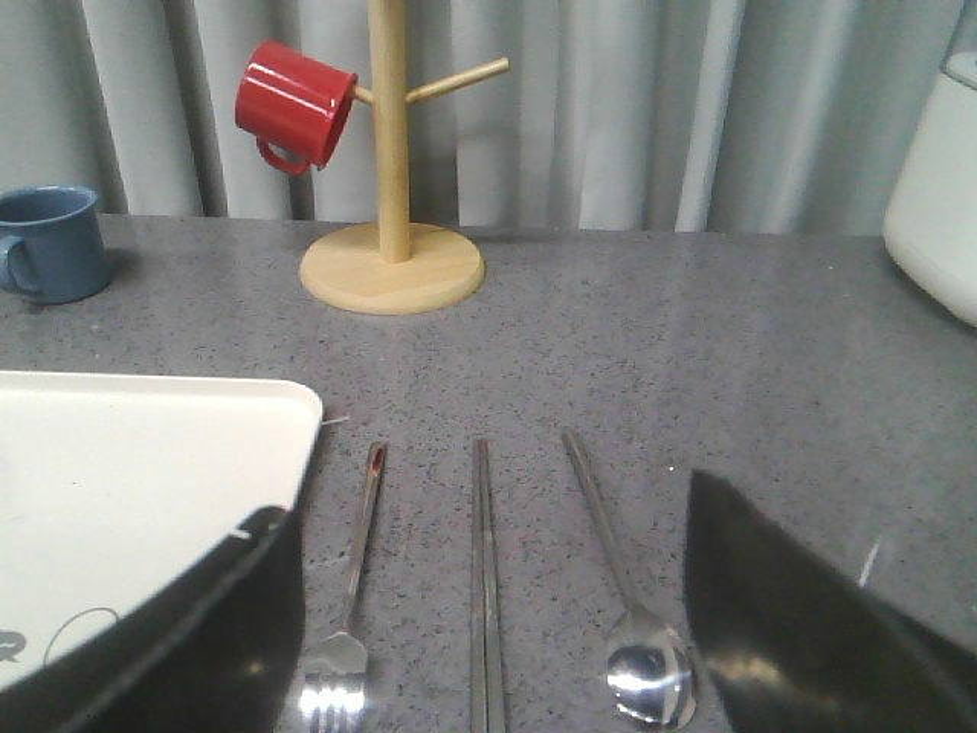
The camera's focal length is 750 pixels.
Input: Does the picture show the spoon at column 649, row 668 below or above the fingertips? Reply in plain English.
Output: In the picture, the spoon at column 649, row 668 is below the fingertips.
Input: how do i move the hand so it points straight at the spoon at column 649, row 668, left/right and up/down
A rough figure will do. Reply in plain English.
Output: 3 inches right and 7 inches down in the end effector's frame.
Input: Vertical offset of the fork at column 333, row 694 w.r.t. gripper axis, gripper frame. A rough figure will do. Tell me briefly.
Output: A correction of 6 inches down.
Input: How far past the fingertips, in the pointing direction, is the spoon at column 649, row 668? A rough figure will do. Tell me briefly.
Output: About 6 inches.
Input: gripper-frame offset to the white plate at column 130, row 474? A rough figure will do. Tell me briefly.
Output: It's 8 inches left, 5 inches down and 10 inches forward.
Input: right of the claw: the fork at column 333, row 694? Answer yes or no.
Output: no
